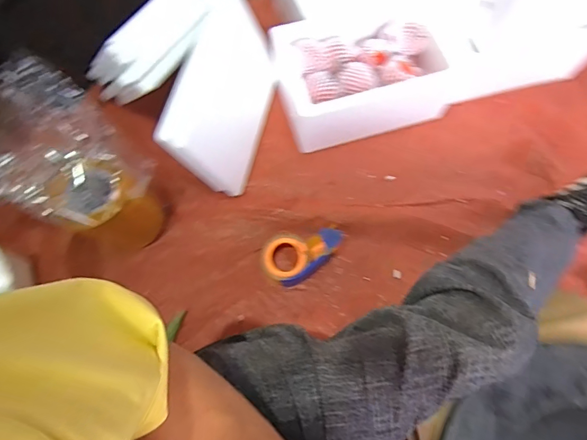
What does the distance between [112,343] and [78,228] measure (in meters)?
0.58

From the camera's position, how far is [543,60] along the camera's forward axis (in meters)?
0.86

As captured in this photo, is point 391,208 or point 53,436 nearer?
point 53,436

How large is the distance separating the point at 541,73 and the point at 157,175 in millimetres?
887

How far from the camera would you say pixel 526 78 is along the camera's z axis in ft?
2.90

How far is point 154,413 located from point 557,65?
3.404 ft

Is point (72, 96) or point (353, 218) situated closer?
point (72, 96)

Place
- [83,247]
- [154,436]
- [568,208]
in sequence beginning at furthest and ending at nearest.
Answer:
1. [83,247]
2. [568,208]
3. [154,436]

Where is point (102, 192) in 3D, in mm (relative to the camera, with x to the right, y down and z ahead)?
(-311, -47, 667)

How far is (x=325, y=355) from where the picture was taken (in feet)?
1.34

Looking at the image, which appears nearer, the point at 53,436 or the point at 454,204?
the point at 53,436

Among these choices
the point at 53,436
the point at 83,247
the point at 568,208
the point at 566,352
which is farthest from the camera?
the point at 83,247

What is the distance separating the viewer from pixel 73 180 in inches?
25.91

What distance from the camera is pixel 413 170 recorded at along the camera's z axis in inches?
33.41

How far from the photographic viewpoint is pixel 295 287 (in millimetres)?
793

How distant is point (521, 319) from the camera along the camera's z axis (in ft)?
1.38

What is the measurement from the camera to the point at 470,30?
742 mm

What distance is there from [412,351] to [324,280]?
39.6cm

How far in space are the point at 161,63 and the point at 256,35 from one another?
0.680ft

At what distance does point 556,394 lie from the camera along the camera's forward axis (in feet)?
1.77

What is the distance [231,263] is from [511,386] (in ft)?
1.64

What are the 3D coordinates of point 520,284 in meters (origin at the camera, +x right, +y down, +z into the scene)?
(0.273, 0.076, 0.483)

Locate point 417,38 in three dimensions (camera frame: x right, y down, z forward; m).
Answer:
(0.262, -0.383, 0.809)
